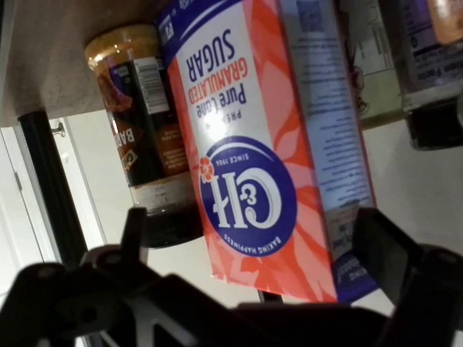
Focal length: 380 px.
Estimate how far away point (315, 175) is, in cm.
15.8
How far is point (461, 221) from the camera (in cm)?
41.5
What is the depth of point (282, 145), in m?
0.167
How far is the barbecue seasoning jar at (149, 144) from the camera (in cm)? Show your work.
Real span ≈ 13.8 cm
Opposite edges: (117, 28), (177, 244)
Span in the image = sqrt((177 - 117)^2 + (244 - 28)^2) = 224 px
Depth = focal length * real span / span in the image = 380 * 13.8 / 224 = 23.4 cm
